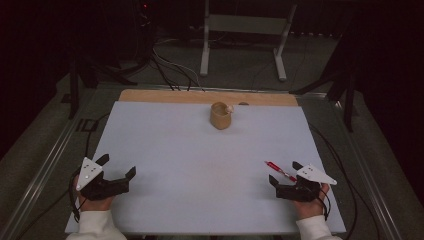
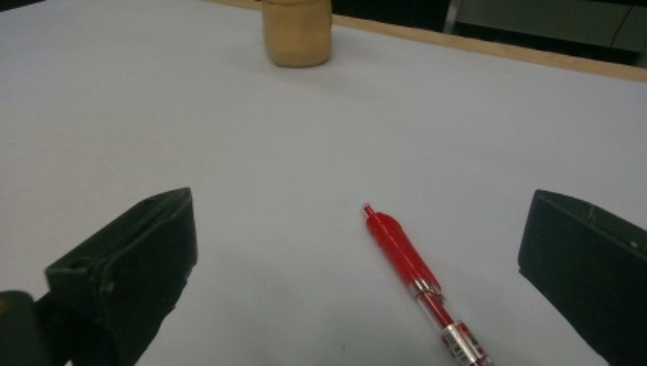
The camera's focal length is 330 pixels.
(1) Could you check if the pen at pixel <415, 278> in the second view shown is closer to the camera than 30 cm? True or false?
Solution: True
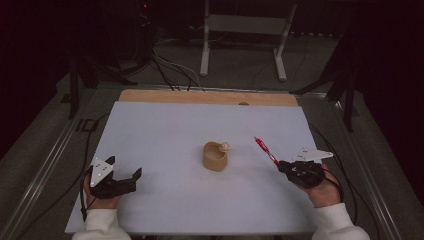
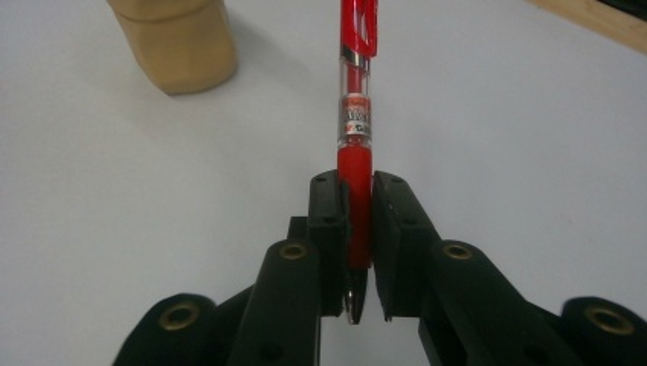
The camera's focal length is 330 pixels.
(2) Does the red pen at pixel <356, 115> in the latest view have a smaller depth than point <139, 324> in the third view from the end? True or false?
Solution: False
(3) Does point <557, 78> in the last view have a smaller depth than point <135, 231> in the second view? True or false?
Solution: False
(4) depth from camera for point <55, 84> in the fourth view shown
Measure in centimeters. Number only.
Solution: 24.0
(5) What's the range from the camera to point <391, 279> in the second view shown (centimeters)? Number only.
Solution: 16.6
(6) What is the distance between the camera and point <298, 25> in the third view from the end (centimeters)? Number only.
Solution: 30.5
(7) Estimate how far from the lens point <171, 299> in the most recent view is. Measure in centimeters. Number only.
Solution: 6.2
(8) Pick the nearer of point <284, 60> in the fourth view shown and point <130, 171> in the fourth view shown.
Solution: point <130, 171> in the fourth view shown
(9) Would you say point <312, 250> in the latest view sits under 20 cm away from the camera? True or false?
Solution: True
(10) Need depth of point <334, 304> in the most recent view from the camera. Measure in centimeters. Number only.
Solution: 8.3
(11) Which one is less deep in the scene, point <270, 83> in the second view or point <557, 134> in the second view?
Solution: point <557, 134> in the second view
